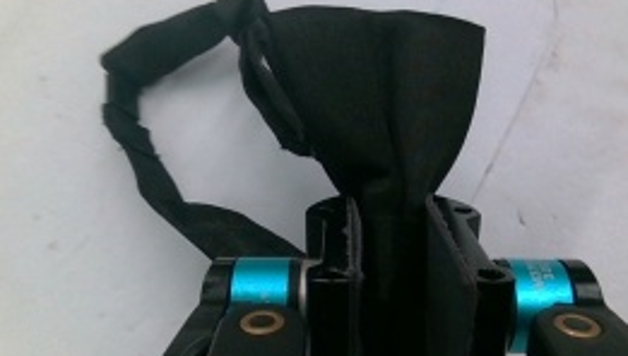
Give the depth of the point at column 30, row 222 relative to the camera. Tell me briefly.
6.7 inches, roughly.
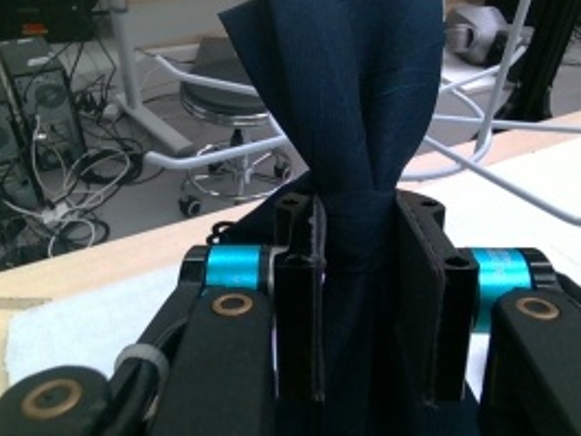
Give the depth of the point at column 183, row 95 relative to the camera. Tell me briefly.
47.0 inches, roughly.
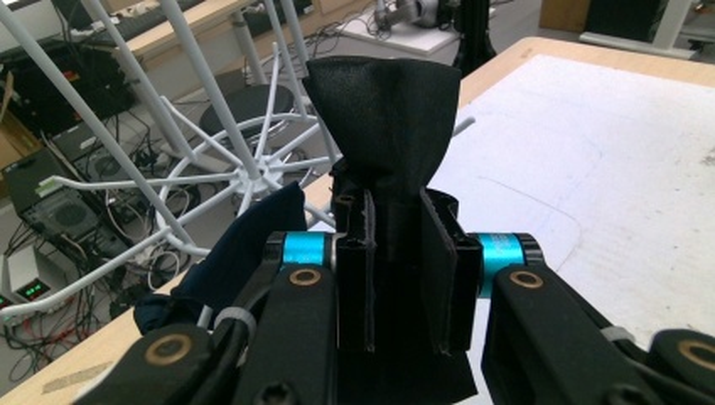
Give the depth of the black cloth located at column 383, row 127 relative to the camera. Tell me briefly.
3.4 inches, roughly.
